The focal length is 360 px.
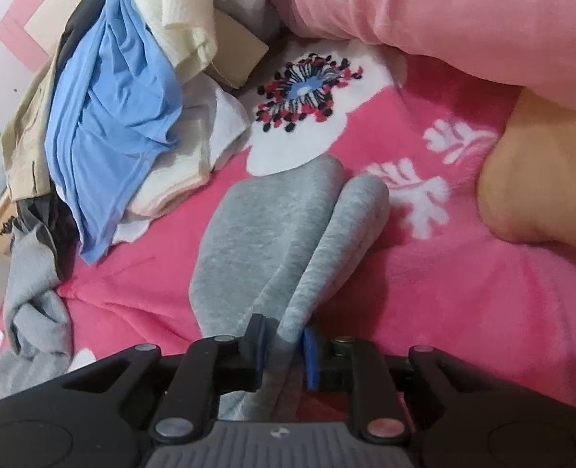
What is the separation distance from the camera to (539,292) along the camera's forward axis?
141 millimetres

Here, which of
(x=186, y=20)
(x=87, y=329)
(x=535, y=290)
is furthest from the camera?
(x=87, y=329)

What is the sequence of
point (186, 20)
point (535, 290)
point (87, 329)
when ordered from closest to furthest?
point (535, 290) → point (186, 20) → point (87, 329)

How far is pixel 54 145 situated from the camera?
1.116 feet

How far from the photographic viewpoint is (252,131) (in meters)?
0.323

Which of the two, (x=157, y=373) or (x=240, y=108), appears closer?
(x=157, y=373)

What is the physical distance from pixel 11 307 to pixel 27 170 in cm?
20.8

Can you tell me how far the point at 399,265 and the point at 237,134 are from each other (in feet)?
0.662

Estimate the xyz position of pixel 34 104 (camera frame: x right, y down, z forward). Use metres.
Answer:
(-0.416, -0.225, 0.457)

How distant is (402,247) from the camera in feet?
0.616

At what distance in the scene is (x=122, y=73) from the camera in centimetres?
30.6

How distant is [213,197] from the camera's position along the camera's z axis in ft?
1.006

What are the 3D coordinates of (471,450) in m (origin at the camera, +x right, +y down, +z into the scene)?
(0.033, 0.037, 0.049)

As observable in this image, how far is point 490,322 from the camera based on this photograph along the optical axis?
14.9 cm

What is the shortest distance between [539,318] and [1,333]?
0.863 meters

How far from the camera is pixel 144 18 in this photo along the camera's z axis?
10.78 inches

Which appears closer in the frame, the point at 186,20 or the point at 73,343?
the point at 186,20

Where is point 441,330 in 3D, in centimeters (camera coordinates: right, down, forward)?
(7.6, 4.7, 16.1)

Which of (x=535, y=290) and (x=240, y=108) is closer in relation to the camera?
(x=535, y=290)

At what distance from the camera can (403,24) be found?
0.175 m

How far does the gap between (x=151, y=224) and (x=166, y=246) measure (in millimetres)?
38

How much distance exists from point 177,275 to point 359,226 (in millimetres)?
203

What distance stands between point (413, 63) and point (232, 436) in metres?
0.274
